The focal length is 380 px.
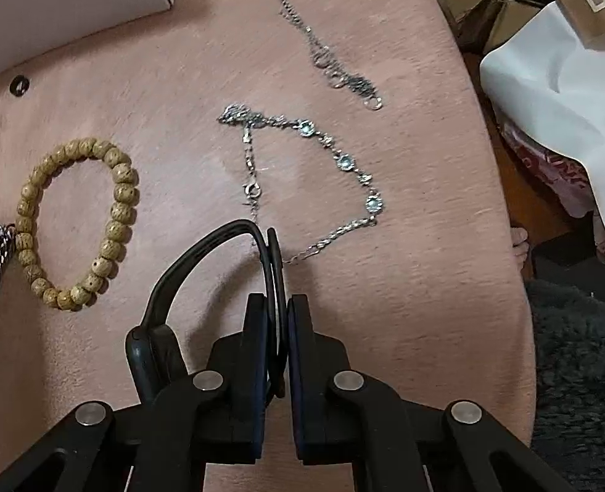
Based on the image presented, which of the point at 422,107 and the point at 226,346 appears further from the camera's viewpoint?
the point at 422,107

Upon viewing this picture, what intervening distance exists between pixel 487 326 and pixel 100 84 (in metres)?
0.222

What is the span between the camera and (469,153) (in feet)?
0.520

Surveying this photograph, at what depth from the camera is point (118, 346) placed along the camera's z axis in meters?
0.153

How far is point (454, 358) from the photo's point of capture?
15.2 cm

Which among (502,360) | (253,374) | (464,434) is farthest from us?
(502,360)

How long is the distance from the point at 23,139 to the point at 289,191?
15.2 cm

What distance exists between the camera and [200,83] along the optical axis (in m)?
0.162

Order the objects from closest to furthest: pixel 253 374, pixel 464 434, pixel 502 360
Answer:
pixel 464 434 < pixel 253 374 < pixel 502 360

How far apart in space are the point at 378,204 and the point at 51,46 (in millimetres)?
204

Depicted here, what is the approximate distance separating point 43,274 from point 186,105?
0.109 metres

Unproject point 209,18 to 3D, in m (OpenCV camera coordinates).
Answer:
(-0.046, -0.116, 0.166)

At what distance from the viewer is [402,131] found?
160 mm

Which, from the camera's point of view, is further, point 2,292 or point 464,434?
point 2,292

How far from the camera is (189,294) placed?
0.506 ft

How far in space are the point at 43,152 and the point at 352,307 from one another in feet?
0.562

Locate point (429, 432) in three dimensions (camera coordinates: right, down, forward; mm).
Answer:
(28, 42, 74)

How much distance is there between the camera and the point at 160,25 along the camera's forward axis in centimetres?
16.6

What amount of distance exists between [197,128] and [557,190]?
2.030 ft

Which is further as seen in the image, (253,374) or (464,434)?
(253,374)

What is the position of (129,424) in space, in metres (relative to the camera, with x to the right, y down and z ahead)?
(-0.037, 0.040, 0.071)

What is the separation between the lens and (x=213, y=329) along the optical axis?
153 mm

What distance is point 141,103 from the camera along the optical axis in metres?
0.162
